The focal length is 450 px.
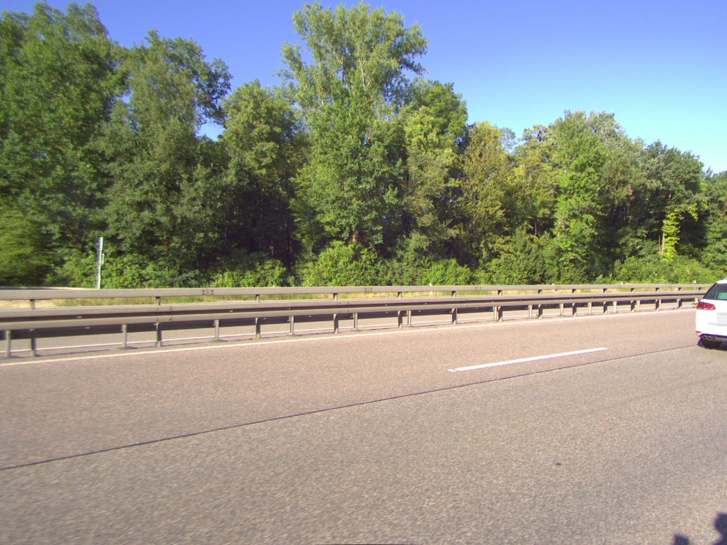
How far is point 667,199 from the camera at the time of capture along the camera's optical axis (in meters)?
58.6

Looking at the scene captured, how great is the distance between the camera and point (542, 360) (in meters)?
7.27

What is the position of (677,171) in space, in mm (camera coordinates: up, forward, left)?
(11560, 52821, -37336)

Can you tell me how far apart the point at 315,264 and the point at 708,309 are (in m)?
29.2

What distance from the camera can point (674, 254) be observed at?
210 ft

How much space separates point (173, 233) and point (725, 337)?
3355 cm

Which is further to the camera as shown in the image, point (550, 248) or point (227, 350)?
point (550, 248)

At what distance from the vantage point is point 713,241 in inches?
2410

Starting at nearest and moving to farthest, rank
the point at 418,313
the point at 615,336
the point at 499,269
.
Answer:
the point at 615,336 → the point at 418,313 → the point at 499,269

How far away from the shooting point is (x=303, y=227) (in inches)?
1600

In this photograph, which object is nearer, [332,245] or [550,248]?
[332,245]

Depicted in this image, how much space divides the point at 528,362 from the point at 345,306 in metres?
4.89

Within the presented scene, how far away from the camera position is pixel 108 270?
31.3 meters

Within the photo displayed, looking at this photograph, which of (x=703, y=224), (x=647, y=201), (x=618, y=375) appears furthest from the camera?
(x=703, y=224)

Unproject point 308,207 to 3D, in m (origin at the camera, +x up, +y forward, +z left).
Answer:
(5.58, 40.27, 4.88)

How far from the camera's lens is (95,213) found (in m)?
30.4

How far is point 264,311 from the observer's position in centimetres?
971

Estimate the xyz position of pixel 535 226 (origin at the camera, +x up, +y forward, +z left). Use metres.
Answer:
(5.69, 57.79, -22.35)

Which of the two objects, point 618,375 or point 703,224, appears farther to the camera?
point 703,224

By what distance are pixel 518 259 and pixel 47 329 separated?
39.4 m

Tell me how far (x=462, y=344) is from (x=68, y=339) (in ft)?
32.2

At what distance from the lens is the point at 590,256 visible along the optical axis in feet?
169

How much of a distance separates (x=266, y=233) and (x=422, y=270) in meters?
16.7
